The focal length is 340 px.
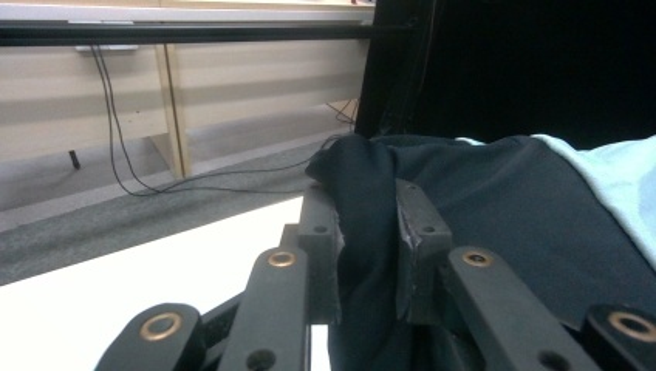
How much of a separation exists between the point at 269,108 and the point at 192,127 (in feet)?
1.214

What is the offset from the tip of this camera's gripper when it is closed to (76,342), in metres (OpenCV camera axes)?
(-0.226, 0.128, 0.173)

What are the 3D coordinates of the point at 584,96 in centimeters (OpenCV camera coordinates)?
(81.5, -28.3, 106.0)

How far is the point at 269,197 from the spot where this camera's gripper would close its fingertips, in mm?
1399

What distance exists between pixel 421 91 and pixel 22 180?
166.8 cm

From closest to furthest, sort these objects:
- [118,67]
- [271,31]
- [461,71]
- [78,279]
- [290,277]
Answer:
[290,277] → [78,279] → [271,31] → [118,67] → [461,71]

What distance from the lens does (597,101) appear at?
1029mm

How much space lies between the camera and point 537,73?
1.175 meters

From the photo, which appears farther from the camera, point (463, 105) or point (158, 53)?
point (463, 105)

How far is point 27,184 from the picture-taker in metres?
1.302

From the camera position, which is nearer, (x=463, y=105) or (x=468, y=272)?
(x=468, y=272)

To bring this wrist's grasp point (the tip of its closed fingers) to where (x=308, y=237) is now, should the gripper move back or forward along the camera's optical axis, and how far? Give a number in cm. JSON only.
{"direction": "back", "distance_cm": 3.4}

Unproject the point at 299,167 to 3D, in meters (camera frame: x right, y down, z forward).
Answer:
(-0.147, -0.090, 1.718)

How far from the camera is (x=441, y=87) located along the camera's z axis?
1.445 meters

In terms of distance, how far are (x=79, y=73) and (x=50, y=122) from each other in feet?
0.621

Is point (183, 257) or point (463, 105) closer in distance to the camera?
point (183, 257)

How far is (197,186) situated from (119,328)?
4.066 ft

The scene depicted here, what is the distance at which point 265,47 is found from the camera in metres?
1.408

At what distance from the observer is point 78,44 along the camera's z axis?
727 millimetres

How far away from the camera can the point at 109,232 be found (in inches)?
46.63

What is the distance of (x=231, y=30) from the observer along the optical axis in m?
0.906

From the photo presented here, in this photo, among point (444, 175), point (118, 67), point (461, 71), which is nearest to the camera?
point (444, 175)

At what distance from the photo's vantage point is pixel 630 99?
3.150ft

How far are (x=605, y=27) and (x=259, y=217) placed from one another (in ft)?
4.058

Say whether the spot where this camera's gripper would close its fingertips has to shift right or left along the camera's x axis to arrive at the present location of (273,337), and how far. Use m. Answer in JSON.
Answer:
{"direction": "left", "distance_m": 0.018}

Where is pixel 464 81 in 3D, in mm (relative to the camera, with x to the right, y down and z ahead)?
(567, -433, 1387)

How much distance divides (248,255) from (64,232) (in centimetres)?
111.4
